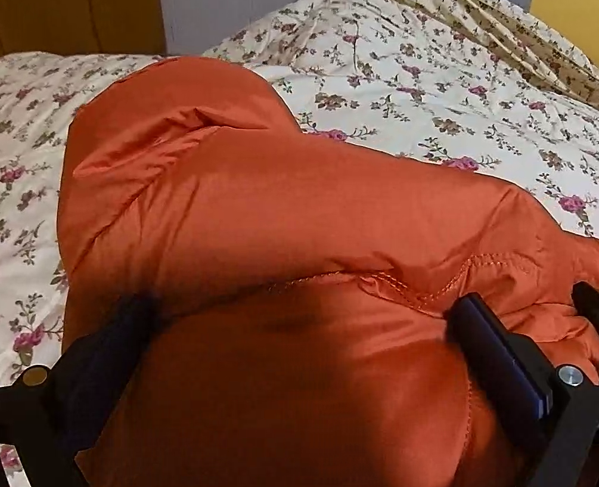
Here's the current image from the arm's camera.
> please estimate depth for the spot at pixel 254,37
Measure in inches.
22.6 in
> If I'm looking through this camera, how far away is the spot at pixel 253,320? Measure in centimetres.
9.9 cm
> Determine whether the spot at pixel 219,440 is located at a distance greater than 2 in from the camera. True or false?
True
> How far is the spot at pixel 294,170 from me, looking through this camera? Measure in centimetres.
11.0 cm
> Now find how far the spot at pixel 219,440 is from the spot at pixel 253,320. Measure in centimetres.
3.4 cm
